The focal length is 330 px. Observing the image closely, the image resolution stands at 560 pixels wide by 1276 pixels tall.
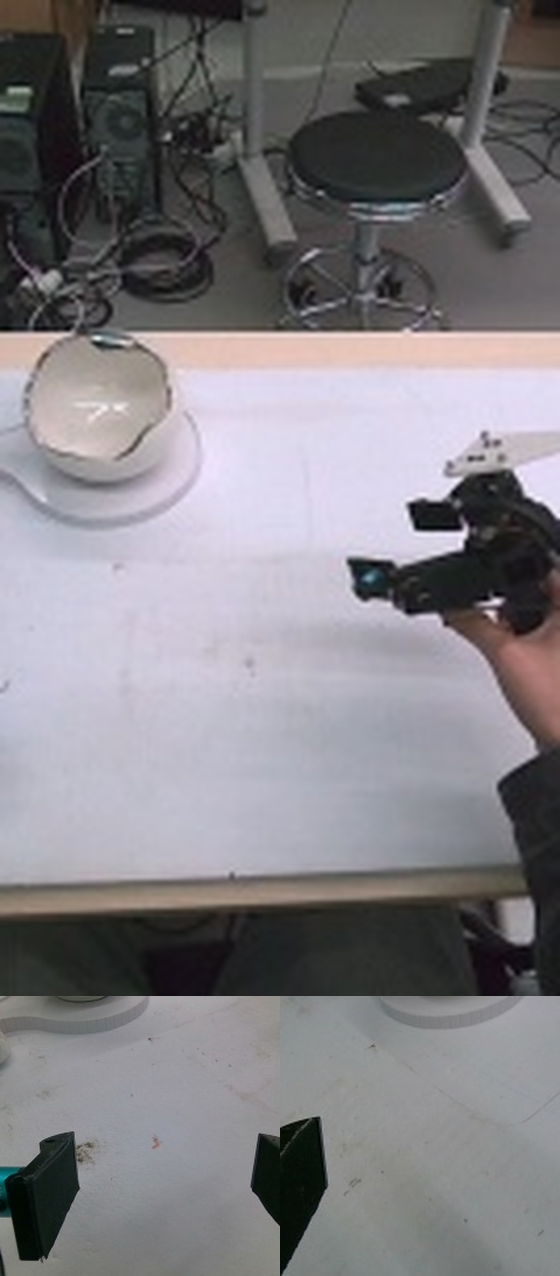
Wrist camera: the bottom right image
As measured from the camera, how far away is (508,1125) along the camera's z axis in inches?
9.40

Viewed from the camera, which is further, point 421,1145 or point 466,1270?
point 421,1145

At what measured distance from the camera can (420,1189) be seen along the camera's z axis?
0.222 meters

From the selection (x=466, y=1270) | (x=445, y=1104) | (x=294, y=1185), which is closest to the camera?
(x=294, y=1185)

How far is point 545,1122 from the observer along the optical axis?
0.235m

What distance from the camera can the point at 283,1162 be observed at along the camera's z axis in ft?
0.253

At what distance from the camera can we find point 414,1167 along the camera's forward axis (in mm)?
233

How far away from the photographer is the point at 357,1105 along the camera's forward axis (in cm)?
27.4

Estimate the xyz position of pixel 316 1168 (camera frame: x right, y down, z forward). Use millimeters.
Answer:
(-30, 9, 94)

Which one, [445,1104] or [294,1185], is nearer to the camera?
[294,1185]

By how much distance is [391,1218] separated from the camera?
21.3 centimetres

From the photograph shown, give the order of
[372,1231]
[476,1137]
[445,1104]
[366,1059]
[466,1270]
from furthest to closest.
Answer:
[366,1059], [445,1104], [476,1137], [372,1231], [466,1270]

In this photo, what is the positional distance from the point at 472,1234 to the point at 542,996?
24.2 cm

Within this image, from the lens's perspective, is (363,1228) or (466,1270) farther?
(363,1228)

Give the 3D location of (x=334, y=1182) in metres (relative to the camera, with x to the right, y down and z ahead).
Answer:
(-0.061, 0.033, 0.236)

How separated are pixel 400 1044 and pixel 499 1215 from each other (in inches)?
7.24

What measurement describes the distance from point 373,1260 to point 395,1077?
0.499ft

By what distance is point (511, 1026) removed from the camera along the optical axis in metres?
0.296

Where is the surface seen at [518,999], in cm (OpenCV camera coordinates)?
(9.7, -13.4, 31.3)

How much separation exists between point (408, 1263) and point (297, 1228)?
0.128 metres

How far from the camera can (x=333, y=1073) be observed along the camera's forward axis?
30.3 cm

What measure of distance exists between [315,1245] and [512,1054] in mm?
213

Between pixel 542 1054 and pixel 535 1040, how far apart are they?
20 millimetres
